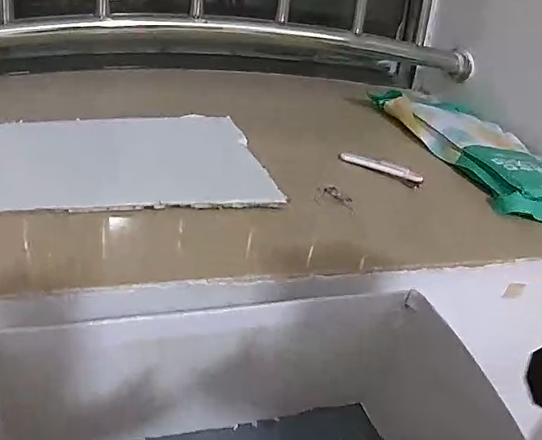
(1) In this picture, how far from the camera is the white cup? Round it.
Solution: I don't see a white cup.
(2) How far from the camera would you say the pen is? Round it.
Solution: Looking through the camera, the pen is about 51 centimeters away.
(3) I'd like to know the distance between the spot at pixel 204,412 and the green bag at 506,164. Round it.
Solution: The straight-line distance between the spot at pixel 204,412 and the green bag at 506,164 is 45 centimeters.
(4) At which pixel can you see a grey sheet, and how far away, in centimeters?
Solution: 119,164, 42 centimeters
